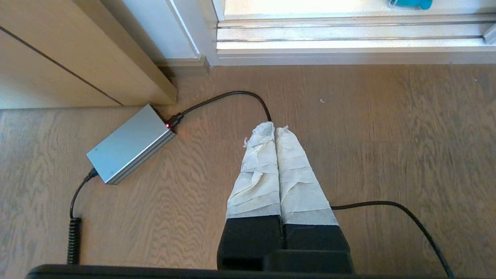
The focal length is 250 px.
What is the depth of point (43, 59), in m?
0.49
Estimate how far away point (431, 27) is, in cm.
65.7
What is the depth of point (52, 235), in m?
0.69
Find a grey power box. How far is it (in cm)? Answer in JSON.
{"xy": [143, 134], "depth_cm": 67.7}
